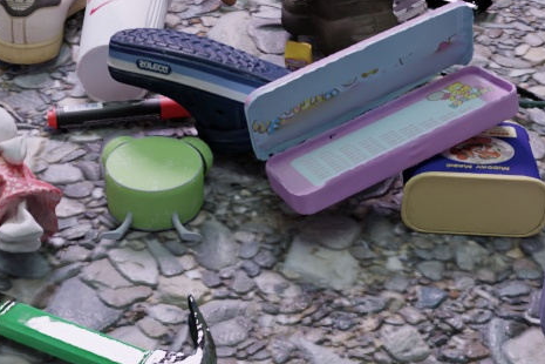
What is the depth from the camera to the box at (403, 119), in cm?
86.7
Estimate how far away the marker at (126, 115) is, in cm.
99.8
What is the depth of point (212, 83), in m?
0.891
